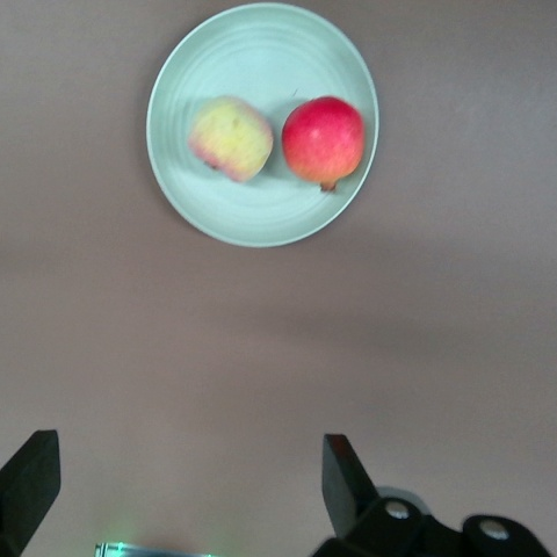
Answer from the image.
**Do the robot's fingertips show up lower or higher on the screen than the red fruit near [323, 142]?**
The robot's fingertips are lower in the frame.

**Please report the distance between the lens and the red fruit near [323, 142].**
39.7 cm or so.

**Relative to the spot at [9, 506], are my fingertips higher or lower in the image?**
In the image, the fingertips appear higher than the spot at [9, 506].

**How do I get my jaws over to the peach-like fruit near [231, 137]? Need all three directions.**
It's 2.0 cm right, 16.0 cm up and 26.6 cm forward.

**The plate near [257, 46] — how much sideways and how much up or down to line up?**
You'd go 4.5 cm right and 25.1 cm up.

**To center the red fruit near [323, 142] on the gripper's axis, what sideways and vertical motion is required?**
10.0 cm right and 15.4 cm up to line up with the red fruit near [323, 142].

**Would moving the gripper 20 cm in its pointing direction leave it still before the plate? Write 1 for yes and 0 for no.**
1

